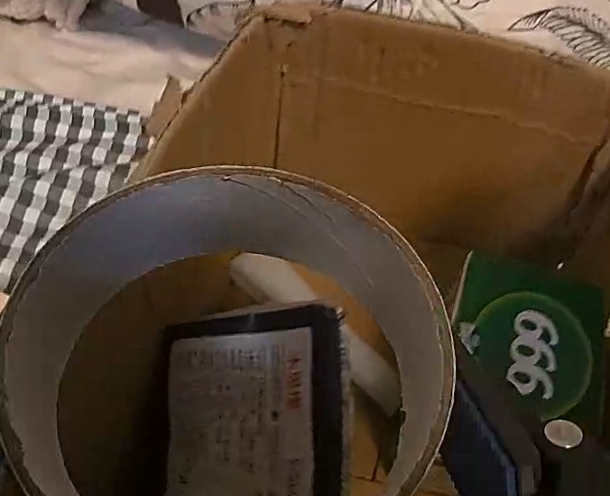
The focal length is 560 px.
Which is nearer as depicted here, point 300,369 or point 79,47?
point 300,369

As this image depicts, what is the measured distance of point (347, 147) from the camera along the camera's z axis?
31.6 cm

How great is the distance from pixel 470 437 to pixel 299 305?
0.125m

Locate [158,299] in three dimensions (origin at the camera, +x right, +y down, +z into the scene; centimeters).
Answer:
(-5.9, 2.2, 22.0)

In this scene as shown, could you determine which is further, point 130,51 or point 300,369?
point 130,51

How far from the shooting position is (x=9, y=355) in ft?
0.281

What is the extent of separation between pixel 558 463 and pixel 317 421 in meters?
0.122

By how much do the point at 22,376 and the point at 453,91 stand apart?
0.245m

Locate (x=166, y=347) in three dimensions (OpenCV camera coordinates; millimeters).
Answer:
(-57, 42, 226)

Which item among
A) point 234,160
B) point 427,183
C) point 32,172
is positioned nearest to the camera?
point 234,160

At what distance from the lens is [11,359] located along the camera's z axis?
8.6 centimetres

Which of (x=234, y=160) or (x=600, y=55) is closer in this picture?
(x=234, y=160)

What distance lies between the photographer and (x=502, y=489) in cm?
7.4

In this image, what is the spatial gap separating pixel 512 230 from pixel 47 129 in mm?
336

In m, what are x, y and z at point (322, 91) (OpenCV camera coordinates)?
(0.010, -0.083, 0.291)

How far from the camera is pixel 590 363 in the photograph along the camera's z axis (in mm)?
220

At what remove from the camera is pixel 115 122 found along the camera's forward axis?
1.290 feet

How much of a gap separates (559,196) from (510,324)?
116 mm

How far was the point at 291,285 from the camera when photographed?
0.968 feet

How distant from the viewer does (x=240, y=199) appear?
11.5 centimetres

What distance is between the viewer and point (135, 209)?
0.357 feet

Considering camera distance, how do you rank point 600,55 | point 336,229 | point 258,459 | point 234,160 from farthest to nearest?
point 600,55 → point 234,160 → point 258,459 → point 336,229

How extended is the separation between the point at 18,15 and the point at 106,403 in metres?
0.469
